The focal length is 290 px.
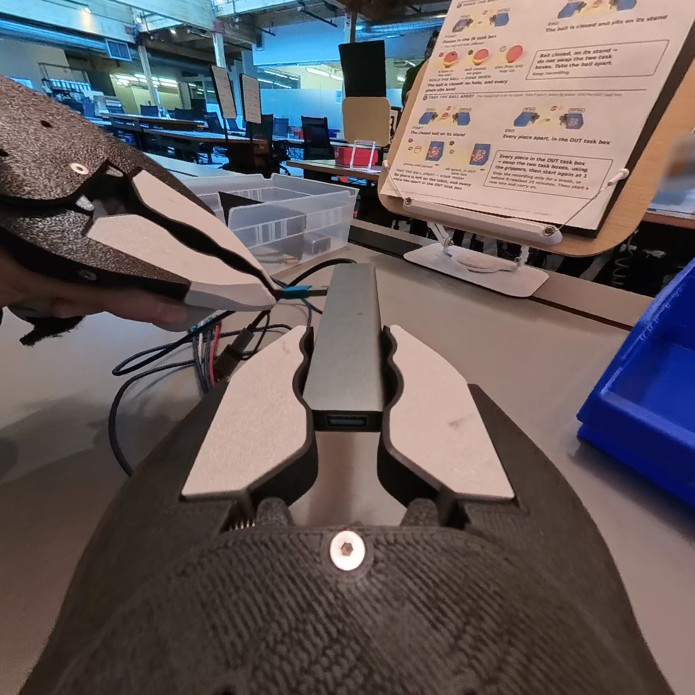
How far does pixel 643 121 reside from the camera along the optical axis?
319 mm

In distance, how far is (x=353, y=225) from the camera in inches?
28.26

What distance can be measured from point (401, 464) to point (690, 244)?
187.3cm

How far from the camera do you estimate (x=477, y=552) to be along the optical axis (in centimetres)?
5.0

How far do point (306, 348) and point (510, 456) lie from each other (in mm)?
76

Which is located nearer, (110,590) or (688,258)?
(110,590)

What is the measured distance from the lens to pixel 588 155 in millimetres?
341

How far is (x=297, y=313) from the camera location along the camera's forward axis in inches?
13.92

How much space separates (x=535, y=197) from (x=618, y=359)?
0.889 ft

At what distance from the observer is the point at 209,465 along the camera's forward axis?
0.068 meters

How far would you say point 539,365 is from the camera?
0.304 metres

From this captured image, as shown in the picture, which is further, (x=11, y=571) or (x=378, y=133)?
(x=378, y=133)

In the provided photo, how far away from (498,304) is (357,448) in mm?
324

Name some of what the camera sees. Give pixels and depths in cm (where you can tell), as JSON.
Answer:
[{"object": "clear tray", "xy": [286, 214]}, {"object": "sheet stand", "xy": [477, 269], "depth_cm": 50.7}, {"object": "hub", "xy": [348, 338], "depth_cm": 12.1}]

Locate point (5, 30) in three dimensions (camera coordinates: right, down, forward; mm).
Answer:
(-5223, -4852, 4459)

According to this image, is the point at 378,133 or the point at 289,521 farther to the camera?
the point at 378,133

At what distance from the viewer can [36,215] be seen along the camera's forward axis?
0.357 feet

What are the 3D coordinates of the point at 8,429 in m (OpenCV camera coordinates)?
(-0.230, 0.055, 0.198)
